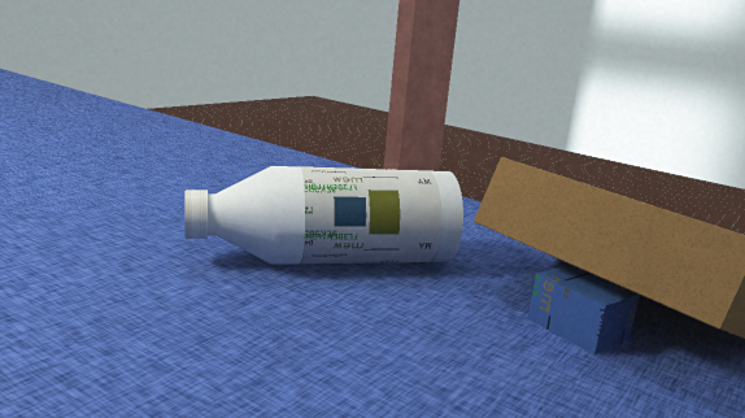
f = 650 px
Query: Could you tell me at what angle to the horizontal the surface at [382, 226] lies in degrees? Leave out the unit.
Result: 83
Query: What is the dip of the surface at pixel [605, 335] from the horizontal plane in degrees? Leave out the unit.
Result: 89
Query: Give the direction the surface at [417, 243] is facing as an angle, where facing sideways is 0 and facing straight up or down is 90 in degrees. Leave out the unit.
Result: 15
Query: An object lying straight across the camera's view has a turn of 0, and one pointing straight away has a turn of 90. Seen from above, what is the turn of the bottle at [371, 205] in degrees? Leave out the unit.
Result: 13
